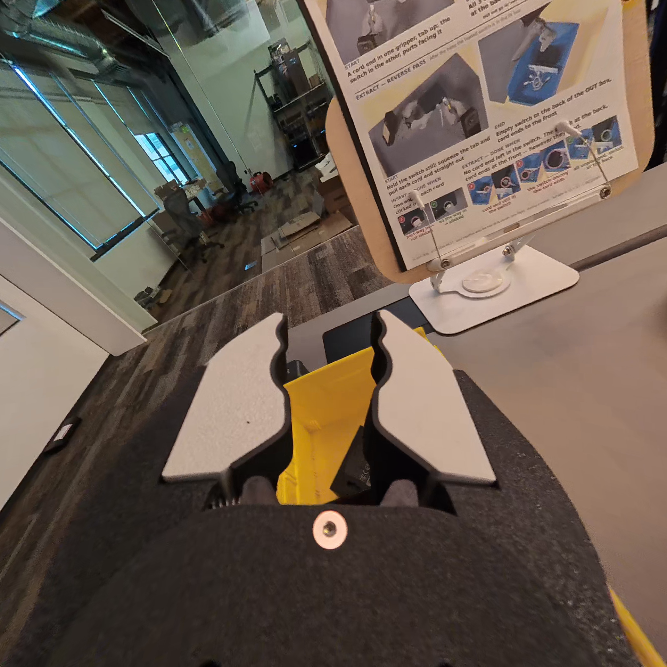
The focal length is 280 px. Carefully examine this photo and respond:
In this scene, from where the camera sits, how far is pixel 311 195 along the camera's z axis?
436.4 cm

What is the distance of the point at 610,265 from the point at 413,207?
327 mm

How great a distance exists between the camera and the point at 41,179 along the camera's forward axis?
3167mm

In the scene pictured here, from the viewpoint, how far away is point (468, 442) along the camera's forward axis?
2.73 inches

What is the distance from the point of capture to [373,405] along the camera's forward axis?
0.079 metres

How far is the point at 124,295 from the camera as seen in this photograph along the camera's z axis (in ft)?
9.679

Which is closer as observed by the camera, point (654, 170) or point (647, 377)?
point (647, 377)

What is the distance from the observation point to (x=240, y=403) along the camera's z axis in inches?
3.08

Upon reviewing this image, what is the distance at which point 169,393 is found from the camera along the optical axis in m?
2.027

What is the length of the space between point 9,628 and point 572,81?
97.15 inches

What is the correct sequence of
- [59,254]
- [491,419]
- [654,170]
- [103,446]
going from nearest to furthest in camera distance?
[491,419], [654,170], [103,446], [59,254]

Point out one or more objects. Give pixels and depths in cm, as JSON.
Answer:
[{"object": "yellow bin", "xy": [324, 404], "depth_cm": 38.3}]

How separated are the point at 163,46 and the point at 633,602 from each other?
7.360 metres

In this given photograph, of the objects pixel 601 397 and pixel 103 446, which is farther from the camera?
pixel 103 446

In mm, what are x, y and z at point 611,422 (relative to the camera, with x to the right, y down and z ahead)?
(284, 91, 285)

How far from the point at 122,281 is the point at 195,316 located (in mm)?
1492

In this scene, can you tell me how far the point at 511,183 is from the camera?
1.085 feet

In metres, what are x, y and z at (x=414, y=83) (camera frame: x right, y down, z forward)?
(0.087, -0.269, 0.301)
